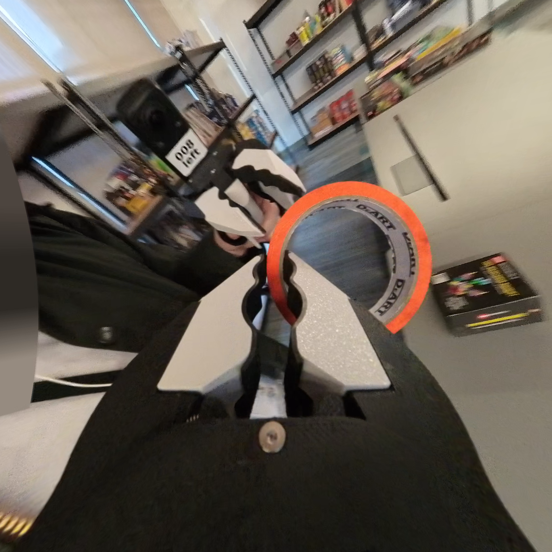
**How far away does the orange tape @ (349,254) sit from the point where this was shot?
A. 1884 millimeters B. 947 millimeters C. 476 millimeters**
A

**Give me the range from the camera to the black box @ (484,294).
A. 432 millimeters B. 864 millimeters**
A

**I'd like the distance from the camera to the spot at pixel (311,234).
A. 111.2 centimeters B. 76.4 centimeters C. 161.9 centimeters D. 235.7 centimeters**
D

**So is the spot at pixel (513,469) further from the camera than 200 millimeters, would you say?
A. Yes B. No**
A

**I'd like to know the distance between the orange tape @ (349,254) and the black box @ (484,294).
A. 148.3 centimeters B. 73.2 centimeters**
A

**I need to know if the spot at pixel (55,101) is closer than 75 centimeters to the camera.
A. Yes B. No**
B

